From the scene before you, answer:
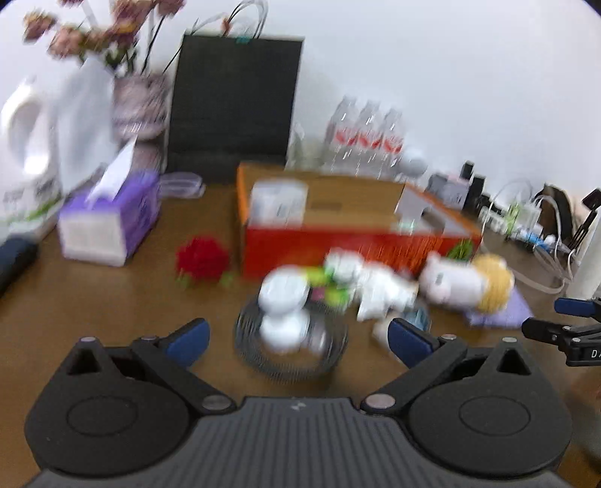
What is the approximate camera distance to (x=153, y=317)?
22.9 cm

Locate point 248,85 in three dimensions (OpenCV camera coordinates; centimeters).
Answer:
(-10.1, -32.9, 47.8)

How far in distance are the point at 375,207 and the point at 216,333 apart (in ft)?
1.360

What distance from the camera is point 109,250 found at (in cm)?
27.0

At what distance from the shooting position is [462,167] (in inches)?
29.43

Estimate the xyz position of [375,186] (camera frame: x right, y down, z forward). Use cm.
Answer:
(14.6, -12.6, 51.9)

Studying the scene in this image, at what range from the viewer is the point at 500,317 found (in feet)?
0.939

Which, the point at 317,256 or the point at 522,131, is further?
the point at 522,131

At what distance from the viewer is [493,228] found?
2.059ft

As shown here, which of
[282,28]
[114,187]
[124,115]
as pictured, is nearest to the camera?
[114,187]

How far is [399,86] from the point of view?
60.8 centimetres

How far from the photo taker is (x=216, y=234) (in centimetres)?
37.9

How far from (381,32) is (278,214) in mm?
597

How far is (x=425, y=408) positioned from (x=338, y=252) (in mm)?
242

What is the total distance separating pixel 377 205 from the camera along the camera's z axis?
1.775 ft

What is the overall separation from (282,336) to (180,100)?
492mm

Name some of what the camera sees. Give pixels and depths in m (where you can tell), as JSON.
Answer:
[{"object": "wire bowl", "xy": [289, 353]}, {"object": "red flower", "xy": [203, 259], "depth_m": 0.276}]

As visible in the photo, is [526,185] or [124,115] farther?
[526,185]
